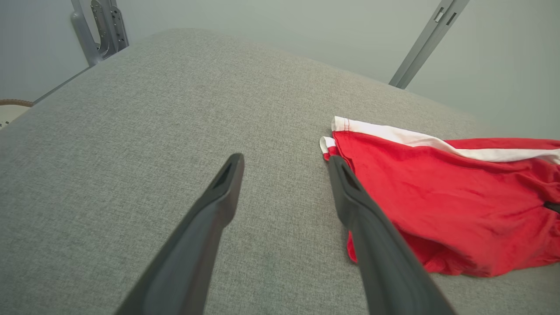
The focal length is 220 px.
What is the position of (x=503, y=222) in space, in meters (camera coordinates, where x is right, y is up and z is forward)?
(0.214, -0.068, 0.192)

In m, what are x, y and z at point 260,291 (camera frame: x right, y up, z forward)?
(-0.013, -0.096, 0.144)

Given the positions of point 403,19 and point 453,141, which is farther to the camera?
point 403,19

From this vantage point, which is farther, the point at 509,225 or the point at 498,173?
the point at 498,173

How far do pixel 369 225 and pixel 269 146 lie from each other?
151 millimetres

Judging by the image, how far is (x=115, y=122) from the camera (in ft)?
0.647

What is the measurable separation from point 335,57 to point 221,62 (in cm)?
47.2

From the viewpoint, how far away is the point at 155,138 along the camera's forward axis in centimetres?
19.5

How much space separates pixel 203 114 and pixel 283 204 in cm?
12.7

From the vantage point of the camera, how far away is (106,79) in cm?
23.4

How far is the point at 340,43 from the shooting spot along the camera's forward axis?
627mm

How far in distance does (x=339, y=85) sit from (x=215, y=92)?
0.189 m

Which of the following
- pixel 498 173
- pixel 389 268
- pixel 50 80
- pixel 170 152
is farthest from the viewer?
pixel 50 80

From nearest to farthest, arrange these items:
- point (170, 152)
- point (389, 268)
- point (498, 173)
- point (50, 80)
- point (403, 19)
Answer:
point (389, 268)
point (170, 152)
point (498, 173)
point (50, 80)
point (403, 19)

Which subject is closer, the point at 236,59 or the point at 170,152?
the point at 170,152

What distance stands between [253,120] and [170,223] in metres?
0.130

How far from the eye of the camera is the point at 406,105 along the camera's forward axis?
1.128 feet

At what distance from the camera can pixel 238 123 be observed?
227mm

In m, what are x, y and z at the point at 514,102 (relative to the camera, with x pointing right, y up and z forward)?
(0.747, 0.156, 0.636)

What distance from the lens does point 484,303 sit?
16.7 cm

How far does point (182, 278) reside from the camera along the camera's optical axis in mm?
57

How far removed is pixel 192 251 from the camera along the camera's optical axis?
0.063 metres

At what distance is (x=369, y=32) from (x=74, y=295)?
749 mm
